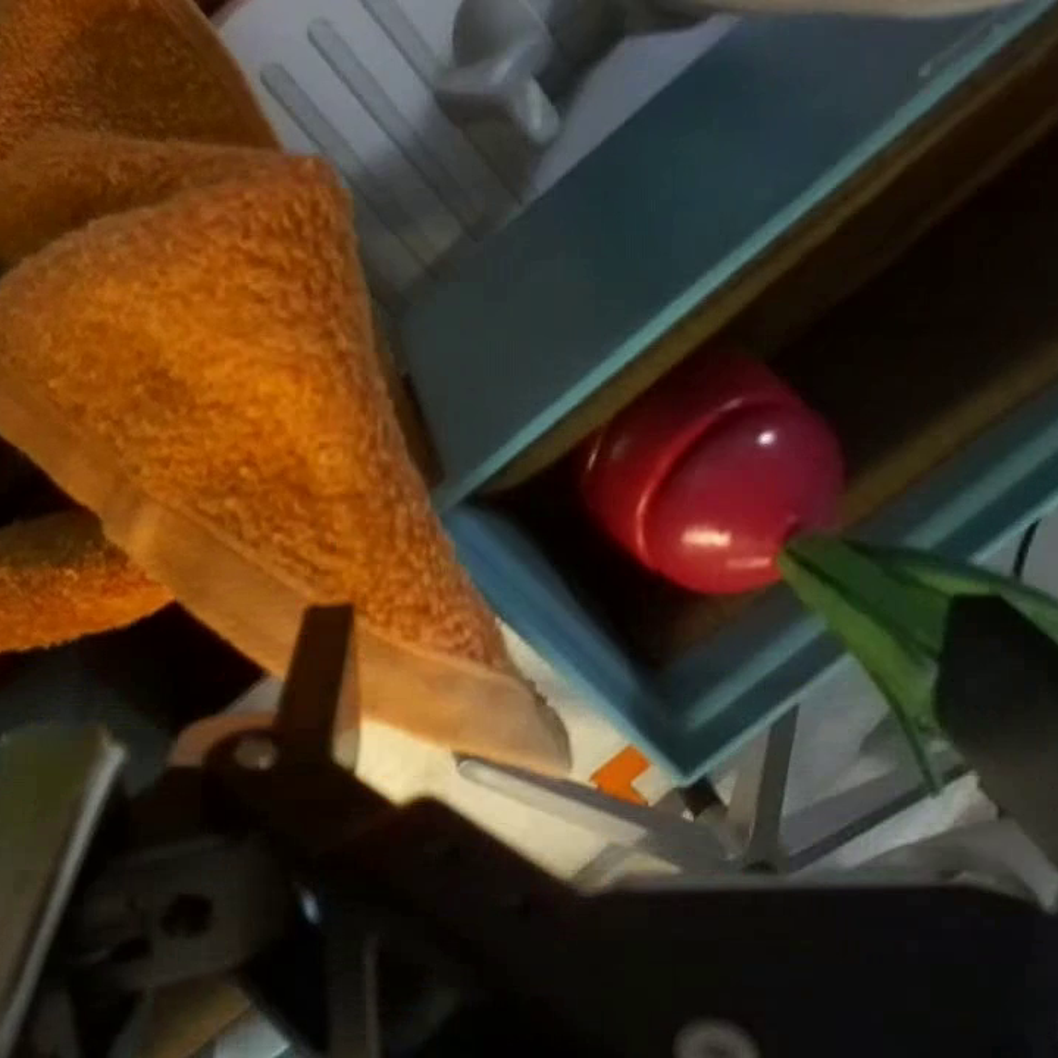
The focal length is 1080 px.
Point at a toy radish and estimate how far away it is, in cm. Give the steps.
Location: (720, 479)
Edge pixels: (634, 559), (798, 395)
Size in pixels = √((798 - 634)² + (559 - 395)²) = 232 px
Physical size ≈ 4.7 cm
Depth = focal length × physical size / size in pixels = 1080 × 4.7 / 232 = 21.9 cm
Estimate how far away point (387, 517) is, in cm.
17.9
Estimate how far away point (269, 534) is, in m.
0.183
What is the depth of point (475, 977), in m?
0.079
